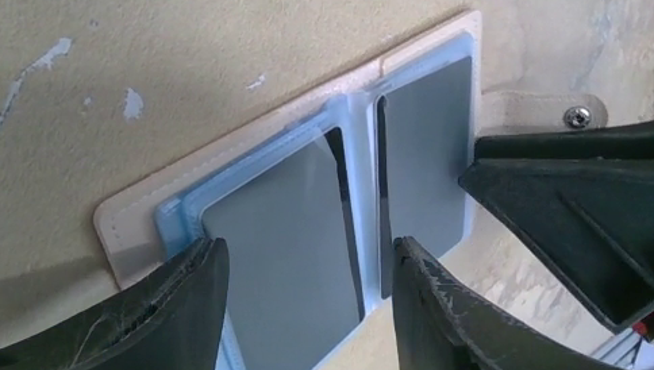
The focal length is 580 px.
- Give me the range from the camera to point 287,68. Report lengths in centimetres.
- 16.6 cm.
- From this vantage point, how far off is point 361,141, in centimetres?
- 19.2 cm.
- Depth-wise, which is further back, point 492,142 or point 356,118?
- Point 492,142.
